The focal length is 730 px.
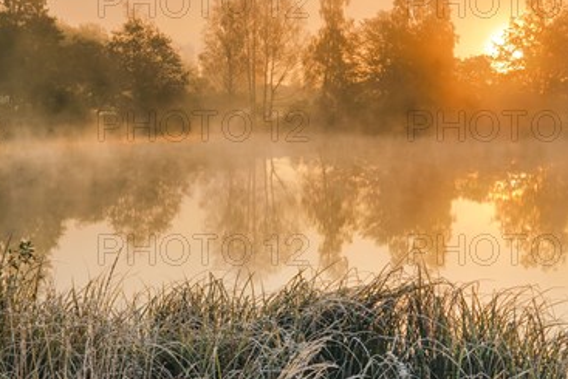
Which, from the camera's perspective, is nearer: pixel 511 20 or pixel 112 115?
pixel 112 115

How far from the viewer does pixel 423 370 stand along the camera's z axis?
11.5 feet

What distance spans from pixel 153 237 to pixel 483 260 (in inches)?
155

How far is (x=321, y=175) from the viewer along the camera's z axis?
16792 millimetres

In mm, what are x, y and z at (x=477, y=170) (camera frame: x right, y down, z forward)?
(4903, -478, 18813)

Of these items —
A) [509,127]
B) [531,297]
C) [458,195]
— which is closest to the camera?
[531,297]

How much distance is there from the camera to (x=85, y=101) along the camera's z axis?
26.0 meters

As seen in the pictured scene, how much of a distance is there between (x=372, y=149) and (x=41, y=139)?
433 inches

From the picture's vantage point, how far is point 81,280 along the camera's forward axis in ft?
17.4

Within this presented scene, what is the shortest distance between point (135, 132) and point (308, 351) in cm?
2427

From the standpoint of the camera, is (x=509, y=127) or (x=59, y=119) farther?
(x=509, y=127)

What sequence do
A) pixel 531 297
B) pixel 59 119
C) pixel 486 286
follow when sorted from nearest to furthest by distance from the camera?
pixel 531 297 < pixel 486 286 < pixel 59 119

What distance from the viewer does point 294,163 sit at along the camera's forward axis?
19.8m

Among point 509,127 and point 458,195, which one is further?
point 509,127

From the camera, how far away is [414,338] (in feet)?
12.5

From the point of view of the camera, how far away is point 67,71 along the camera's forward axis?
25.6 metres

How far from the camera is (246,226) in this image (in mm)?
10498

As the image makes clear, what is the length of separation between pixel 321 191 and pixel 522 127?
17.2 m

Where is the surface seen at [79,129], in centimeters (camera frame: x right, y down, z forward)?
(-722, -213, 2548)

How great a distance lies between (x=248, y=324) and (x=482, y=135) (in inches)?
1039

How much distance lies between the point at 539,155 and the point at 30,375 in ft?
76.0

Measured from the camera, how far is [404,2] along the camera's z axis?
1124 inches

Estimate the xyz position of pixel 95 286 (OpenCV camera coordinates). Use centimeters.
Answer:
(-112, 58, 430)
